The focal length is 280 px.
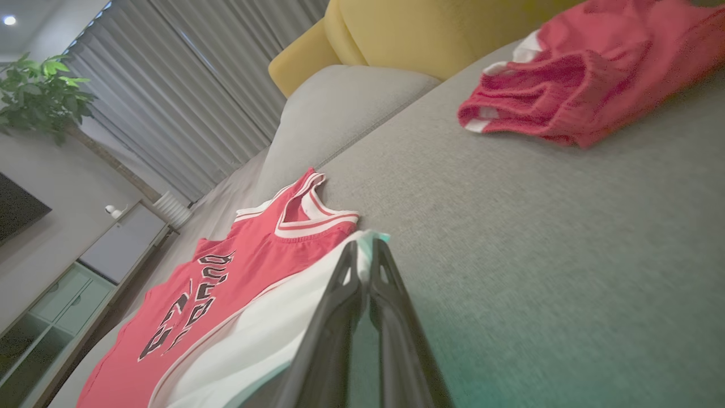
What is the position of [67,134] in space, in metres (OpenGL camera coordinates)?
(-2.875, 0.902, -2.580)

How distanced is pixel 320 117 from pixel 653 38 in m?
0.71

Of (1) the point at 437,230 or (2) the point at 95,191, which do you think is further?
(2) the point at 95,191

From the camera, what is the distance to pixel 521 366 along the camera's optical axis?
121mm

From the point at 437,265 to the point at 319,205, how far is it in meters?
0.15

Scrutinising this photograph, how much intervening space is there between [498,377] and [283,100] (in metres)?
3.74

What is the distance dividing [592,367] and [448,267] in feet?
0.27

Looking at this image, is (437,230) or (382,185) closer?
(437,230)

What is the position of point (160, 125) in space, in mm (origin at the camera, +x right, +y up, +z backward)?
(-2428, 1213, -3287)

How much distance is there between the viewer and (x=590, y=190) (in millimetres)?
155

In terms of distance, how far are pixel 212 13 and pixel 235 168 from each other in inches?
66.45

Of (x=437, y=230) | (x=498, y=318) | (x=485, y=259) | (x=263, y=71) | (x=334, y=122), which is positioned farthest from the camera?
(x=263, y=71)

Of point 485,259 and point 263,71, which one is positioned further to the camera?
point 263,71

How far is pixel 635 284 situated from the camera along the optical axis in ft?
0.38

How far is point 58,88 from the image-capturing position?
2.32 metres

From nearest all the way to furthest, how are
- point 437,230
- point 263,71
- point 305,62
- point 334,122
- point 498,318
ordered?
point 498,318 → point 437,230 → point 334,122 → point 305,62 → point 263,71

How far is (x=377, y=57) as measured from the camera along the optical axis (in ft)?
3.76

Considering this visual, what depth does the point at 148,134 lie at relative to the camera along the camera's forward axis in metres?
3.31

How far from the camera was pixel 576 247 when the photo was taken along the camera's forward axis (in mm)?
140

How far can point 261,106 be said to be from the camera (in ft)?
10.99

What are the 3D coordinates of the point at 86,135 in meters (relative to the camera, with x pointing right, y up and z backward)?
(-2.748, 0.904, -2.658)

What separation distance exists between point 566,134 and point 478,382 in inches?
6.11

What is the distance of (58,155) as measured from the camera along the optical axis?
8.017 ft
